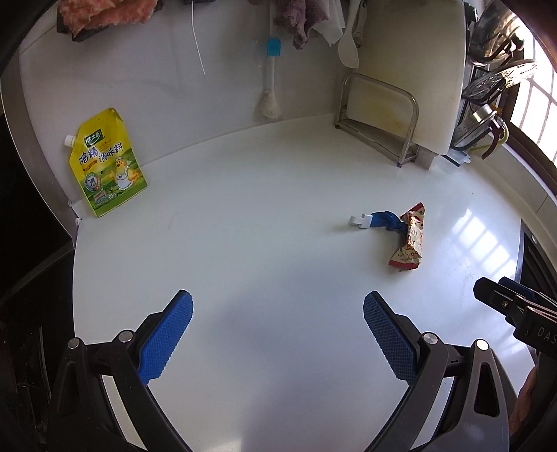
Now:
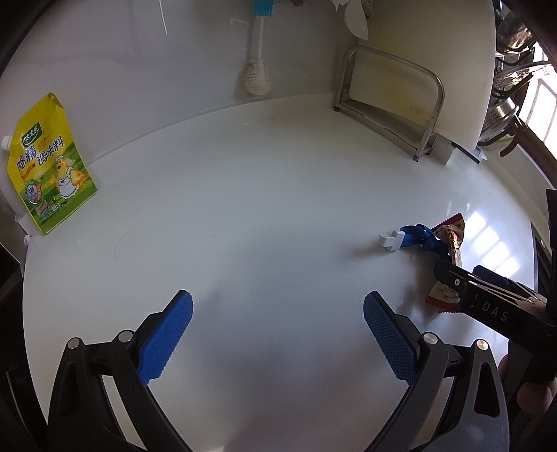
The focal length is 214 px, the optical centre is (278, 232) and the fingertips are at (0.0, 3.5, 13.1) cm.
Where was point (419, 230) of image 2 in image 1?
[386, 215]
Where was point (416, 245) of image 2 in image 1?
[383, 226]
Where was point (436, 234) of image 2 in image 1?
[401, 218]
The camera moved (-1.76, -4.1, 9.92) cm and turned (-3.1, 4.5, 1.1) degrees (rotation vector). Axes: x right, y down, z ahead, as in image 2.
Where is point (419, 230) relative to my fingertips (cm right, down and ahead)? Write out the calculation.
Match in image 1: (386, 215)
Lens distortion: too large to triangulate
Depth ≈ 19.3 cm
Right of the camera ≈ 15.1 cm
Down from the camera ≈ -0.2 cm
Offset = (right, down, depth) - fingertips = (15.1, -0.2, 19.3) - (0.0, 3.5, 13.1) = (15.1, -3.7, 6.2) cm
If I closed now, would that point be between the fingertips? no
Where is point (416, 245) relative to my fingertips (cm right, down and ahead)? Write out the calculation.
Match in image 1: (383, 226)
Lens distortion: too large to triangulate
Depth ≈ 20.0 cm
Right of the camera ≈ 15.2 cm
Down from the camera ≈ 1.4 cm
Offset = (right, down, depth) - fingertips = (15.2, 1.4, 20.0) - (0.0, 3.5, 13.1) = (15.2, -2.1, 6.9) cm
If I closed now, would that point be between the fingertips? no
